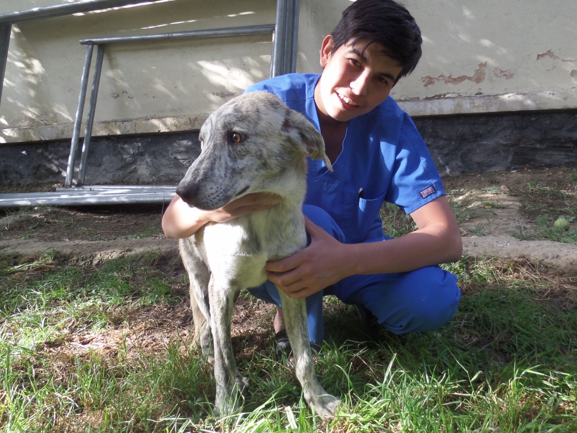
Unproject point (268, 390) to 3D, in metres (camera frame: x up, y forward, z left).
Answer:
(-0.75, 1.97, 0.08)

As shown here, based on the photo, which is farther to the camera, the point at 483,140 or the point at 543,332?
the point at 483,140

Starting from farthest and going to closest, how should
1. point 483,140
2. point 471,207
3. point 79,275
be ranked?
1. point 483,140
2. point 471,207
3. point 79,275

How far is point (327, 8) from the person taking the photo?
16.3ft

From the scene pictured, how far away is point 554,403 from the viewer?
174 cm

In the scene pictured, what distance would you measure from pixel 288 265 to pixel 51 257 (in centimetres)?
242

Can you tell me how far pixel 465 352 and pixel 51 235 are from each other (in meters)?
3.80

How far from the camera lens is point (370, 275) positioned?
7.01 feet

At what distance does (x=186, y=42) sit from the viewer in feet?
18.0

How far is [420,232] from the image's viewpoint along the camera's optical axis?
6.43 ft

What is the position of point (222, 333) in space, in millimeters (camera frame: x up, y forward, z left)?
(-475, 1869, 267)

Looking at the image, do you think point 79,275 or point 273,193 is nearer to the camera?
point 273,193

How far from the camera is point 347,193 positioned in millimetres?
2187

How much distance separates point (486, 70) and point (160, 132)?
384 cm

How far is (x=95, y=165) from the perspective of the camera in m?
6.05

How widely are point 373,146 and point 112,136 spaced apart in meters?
4.66

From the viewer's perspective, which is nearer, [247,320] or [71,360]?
[71,360]

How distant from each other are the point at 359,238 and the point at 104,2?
15.2 ft

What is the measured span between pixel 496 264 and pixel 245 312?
63.6 inches

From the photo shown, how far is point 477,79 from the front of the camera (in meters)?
4.83

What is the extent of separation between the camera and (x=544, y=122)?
4.76 metres

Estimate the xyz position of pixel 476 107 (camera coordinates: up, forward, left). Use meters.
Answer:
(1.17, 4.83, -2.03)

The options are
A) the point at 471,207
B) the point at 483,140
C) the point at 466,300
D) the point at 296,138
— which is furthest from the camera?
the point at 483,140
